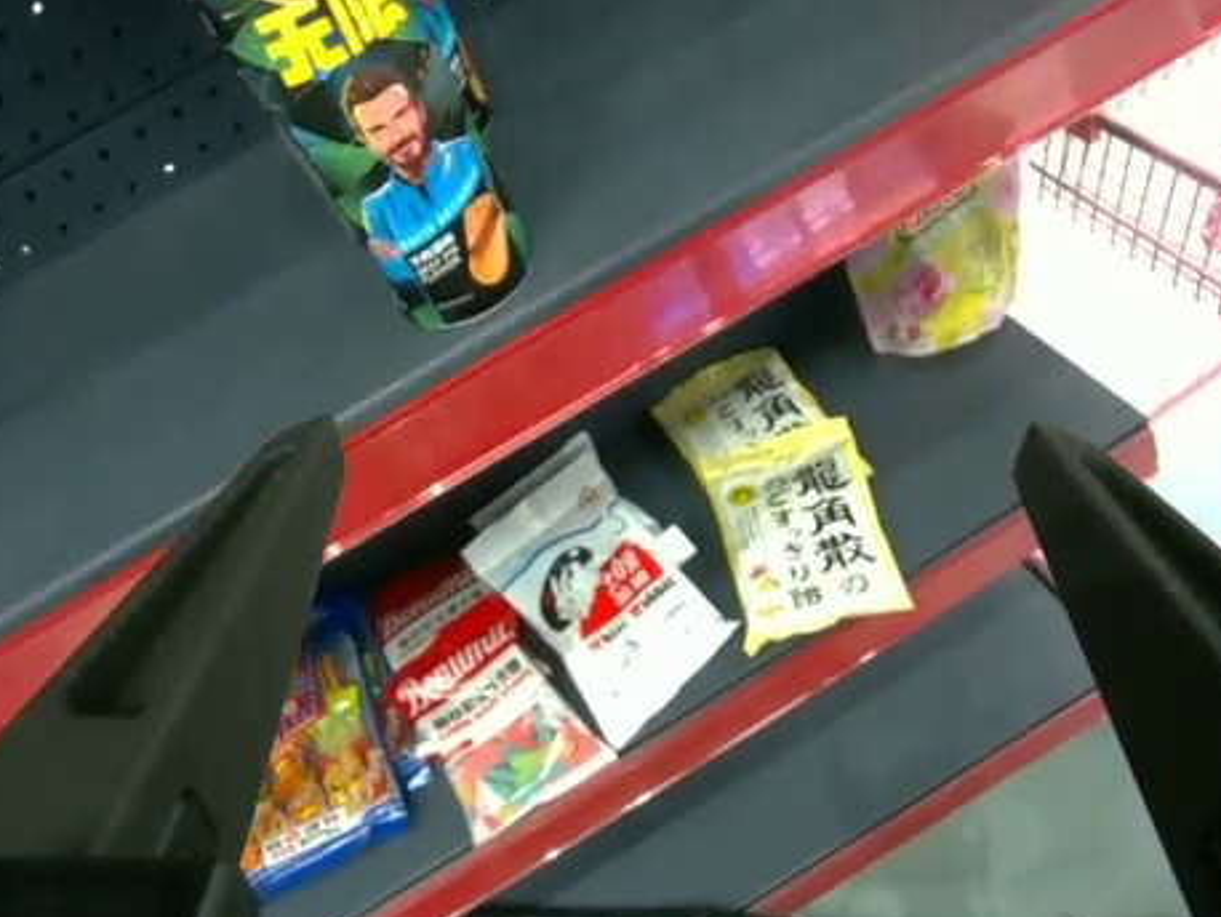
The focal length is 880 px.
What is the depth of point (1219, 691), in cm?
8.2
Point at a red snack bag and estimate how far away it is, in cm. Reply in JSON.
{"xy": [518, 750], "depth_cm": 69.9}
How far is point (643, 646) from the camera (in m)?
0.709
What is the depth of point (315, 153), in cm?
31.6
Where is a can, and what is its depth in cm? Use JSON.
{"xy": [350, 59], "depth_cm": 29.1}
